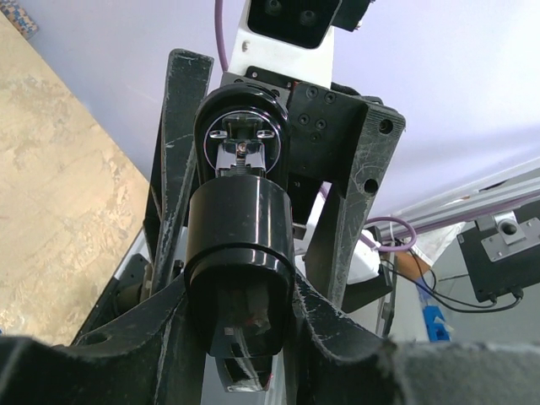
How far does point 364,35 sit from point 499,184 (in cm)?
42.6

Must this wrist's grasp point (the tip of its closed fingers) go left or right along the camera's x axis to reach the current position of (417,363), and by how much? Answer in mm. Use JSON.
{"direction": "right", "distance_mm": 23}

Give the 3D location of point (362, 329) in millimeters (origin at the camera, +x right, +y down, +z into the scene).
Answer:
(20, 28, 80)

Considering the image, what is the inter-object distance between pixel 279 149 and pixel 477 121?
70.4 centimetres

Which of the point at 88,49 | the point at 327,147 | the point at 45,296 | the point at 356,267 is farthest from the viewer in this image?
the point at 88,49

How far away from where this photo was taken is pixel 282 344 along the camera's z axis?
0.11 meters

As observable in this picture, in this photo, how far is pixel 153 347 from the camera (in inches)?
2.61

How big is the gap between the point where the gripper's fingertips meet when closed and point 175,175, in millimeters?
54

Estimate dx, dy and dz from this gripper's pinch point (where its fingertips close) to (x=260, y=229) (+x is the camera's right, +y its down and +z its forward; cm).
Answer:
(0.7, -1.8, -4.2)

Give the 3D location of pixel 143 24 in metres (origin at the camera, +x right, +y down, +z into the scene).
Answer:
(-0.222, -0.311, 0.631)

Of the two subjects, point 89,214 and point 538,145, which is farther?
point 538,145

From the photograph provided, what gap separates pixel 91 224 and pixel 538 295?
10.318 ft

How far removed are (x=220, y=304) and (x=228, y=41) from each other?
621mm

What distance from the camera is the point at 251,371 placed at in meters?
0.13

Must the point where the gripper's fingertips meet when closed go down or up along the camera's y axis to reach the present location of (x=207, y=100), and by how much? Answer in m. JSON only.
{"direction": "up", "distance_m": 0.062}

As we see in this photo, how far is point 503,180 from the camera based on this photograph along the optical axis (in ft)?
2.47

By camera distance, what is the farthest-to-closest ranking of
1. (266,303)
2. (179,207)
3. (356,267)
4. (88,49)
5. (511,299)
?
(88,49) > (511,299) > (356,267) > (179,207) > (266,303)

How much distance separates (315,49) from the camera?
0.654 ft

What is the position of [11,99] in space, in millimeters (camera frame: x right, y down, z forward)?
(-412, -165, 568)

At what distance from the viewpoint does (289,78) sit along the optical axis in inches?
7.79

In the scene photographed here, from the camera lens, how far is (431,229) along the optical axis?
0.76 meters

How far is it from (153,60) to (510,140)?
0.71 meters

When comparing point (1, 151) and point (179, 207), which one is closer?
point (179, 207)

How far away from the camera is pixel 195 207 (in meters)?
0.12

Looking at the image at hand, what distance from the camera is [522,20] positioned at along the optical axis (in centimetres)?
59.8

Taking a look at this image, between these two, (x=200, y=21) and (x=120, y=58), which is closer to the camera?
(x=200, y=21)

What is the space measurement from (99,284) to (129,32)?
44.4 centimetres
